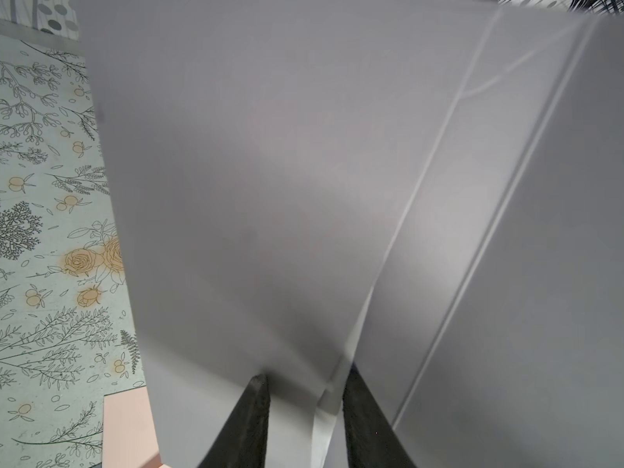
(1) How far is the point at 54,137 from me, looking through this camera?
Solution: Roughly 0.295 m from the viewpoint.
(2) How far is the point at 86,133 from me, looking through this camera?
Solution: Roughly 0.313 m from the viewpoint.
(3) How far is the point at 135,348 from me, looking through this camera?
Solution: Roughly 0.306 m from the viewpoint.
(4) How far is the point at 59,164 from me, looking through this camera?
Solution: Roughly 0.294 m from the viewpoint.
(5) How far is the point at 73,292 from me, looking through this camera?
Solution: Roughly 0.282 m from the viewpoint.
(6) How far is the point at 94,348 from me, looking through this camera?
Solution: Roughly 0.284 m from the viewpoint.
